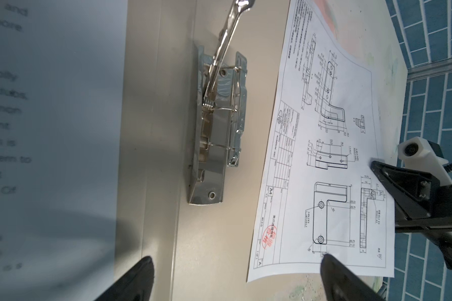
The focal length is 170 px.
Moving left or right — which one takes the gripper toward the beige folder seen at (157, 161)? left
Would the fingertips undershoot the beige folder seen at (157, 161) if the gripper advanced 0.6 inches? Yes
